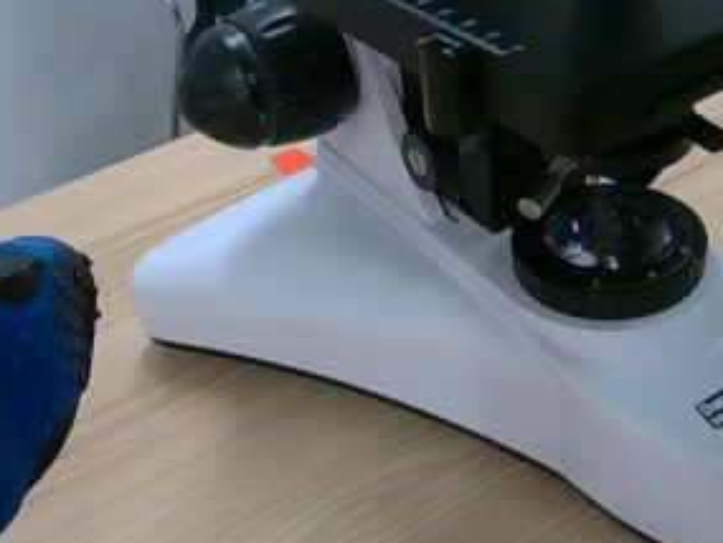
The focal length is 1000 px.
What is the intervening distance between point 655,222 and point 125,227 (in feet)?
1.006

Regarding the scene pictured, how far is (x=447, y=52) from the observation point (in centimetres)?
23.2

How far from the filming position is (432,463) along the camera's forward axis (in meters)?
0.374

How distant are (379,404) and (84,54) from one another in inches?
48.17

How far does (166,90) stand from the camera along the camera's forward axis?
1.594 metres

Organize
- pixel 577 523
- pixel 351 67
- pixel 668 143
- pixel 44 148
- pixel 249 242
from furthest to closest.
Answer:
pixel 44 148 → pixel 249 242 → pixel 351 67 → pixel 577 523 → pixel 668 143

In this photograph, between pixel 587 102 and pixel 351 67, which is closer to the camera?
pixel 587 102

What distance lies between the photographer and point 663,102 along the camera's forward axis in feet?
0.721

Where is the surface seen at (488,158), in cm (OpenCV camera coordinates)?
(4.2, -3.7, 33.3)

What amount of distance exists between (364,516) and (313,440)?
44 millimetres

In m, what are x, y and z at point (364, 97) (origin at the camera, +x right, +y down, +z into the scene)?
(0.001, -0.064, 0.373)

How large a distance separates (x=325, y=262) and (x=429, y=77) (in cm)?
15.9

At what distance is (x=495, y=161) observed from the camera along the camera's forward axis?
13.06 inches

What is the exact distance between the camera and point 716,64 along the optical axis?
224mm

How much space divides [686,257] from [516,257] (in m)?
0.055

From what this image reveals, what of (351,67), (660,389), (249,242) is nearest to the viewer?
(660,389)

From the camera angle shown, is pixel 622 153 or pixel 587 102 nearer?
pixel 587 102

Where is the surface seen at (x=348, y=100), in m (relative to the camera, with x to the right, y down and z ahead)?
(-0.004, -0.063, 0.371)

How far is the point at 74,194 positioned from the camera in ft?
1.894

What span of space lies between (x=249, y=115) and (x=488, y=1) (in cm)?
12.8

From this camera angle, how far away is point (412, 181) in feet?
1.202

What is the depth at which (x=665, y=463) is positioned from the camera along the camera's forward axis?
29.7 centimetres

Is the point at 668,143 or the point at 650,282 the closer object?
the point at 668,143
